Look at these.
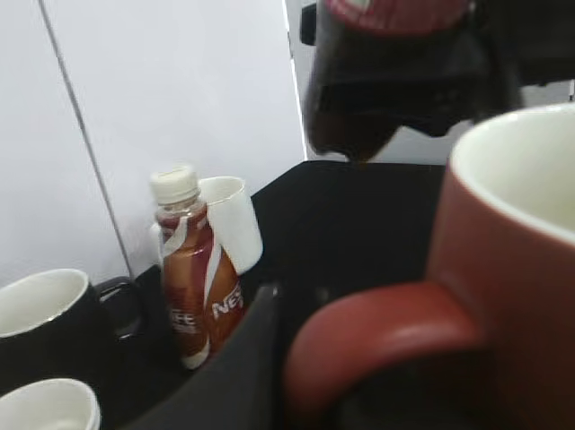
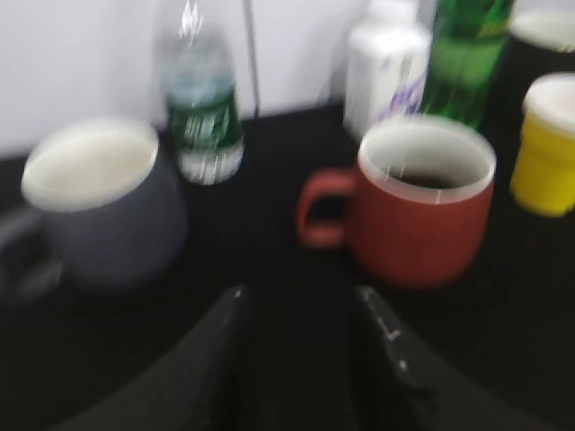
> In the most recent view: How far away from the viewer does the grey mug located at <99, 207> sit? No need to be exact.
24 centimetres
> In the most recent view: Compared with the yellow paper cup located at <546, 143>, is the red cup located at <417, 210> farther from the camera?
no
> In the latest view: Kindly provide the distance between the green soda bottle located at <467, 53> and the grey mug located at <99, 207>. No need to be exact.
30 centimetres
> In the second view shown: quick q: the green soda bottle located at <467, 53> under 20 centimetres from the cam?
no
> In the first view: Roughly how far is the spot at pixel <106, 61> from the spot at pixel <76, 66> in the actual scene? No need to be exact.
3 centimetres
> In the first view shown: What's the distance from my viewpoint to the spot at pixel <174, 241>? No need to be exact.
32 centimetres
